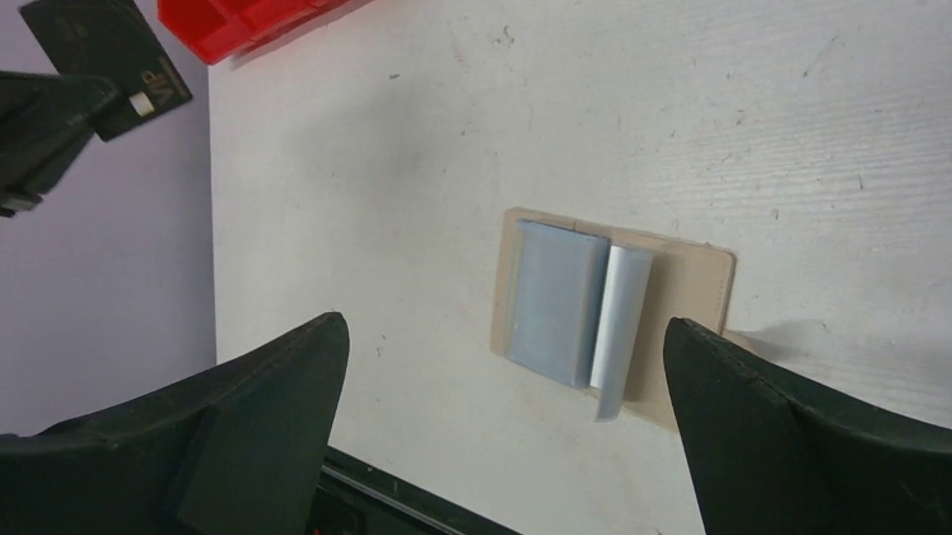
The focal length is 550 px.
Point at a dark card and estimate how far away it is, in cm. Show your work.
Position in the image: (85, 22)
Opposite edges: (74, 73), (148, 27)
Size in pixels = √((148 − 74)² + (73 − 27)²) = 87 px
Actual size ≈ 4.7 cm
Distance from the camera = focal length × actual size ÷ size in pixels = 550 × 4.7 ÷ 87 = 29.7 cm
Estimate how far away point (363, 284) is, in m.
0.507
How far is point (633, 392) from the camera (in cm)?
32.9
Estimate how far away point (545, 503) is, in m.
0.377
